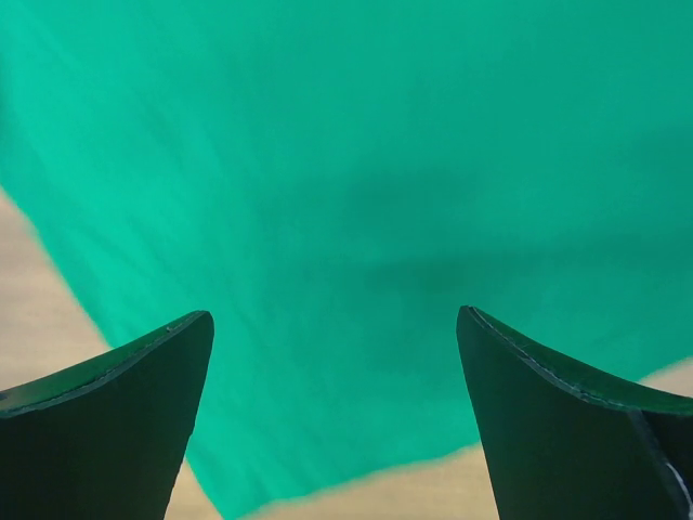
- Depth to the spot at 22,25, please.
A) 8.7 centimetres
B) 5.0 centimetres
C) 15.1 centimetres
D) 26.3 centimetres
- D
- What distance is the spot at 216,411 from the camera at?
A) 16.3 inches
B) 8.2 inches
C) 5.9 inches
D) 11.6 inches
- D
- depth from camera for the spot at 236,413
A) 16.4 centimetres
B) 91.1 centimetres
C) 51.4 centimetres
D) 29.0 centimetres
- D
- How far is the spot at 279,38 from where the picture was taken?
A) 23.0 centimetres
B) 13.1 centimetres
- A
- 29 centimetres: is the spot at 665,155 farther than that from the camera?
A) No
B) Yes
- A
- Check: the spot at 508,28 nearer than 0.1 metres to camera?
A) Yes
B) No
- B
